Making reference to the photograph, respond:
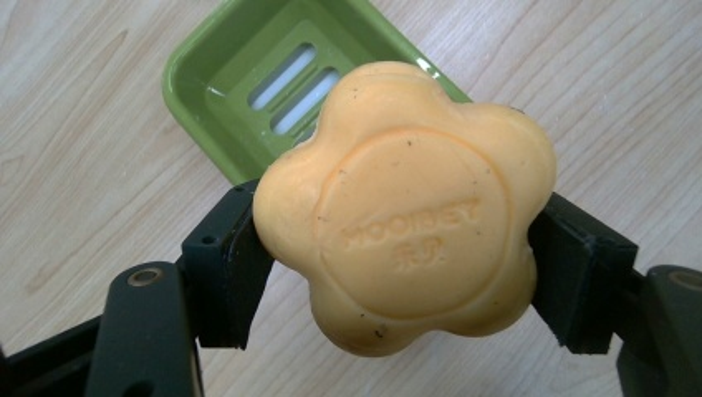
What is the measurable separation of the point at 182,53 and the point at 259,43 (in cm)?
3.6

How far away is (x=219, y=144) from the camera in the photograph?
0.491ft

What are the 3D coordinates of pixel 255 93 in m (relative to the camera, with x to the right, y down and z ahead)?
(-0.046, -0.051, 0.175)

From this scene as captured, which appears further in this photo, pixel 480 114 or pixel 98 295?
pixel 98 295

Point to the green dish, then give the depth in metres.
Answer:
[249, 91], 0.175 metres

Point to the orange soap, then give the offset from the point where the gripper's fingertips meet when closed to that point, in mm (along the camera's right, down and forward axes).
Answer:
(404,205), offset (-1, -1, -53)

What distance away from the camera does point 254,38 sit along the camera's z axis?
0.554 feet

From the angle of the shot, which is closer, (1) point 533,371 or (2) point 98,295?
(1) point 533,371

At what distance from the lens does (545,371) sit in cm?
16.2

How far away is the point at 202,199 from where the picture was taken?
0.614 ft

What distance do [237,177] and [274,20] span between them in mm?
80

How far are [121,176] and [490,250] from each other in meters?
0.201

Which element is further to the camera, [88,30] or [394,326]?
[88,30]

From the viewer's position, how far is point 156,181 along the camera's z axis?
19.1 centimetres

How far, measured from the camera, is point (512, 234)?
6.2cm

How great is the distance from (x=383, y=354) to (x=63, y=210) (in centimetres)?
21.1

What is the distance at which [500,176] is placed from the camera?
6.0 centimetres

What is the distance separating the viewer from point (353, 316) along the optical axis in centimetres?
6.4

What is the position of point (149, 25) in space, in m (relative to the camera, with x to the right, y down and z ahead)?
(-0.111, -0.096, 0.196)
